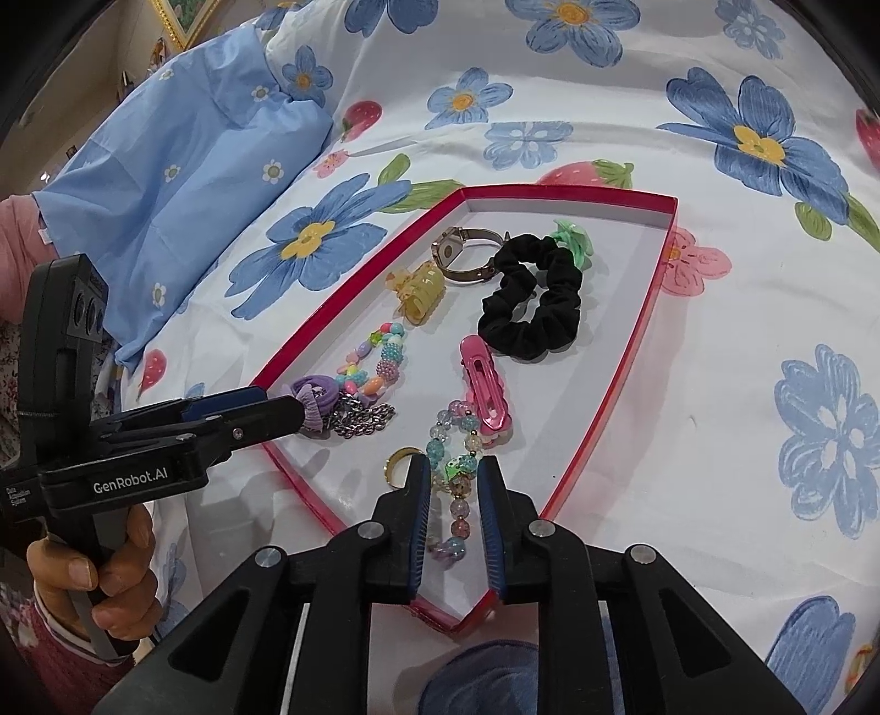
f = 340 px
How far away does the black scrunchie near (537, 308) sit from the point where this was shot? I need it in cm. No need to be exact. 18
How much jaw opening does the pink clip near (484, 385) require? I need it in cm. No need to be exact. 2
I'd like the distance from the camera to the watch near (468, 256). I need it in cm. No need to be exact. 26
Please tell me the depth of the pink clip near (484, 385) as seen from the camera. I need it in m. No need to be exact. 0.17
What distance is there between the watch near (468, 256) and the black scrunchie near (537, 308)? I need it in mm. 105
